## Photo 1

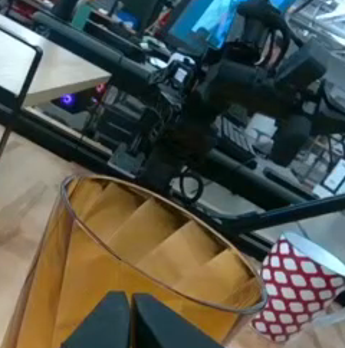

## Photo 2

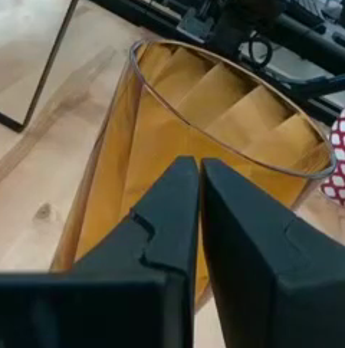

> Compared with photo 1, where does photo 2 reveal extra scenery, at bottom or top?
bottom
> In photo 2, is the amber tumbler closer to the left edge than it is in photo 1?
no
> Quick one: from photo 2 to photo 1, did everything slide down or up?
down
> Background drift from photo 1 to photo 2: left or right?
right
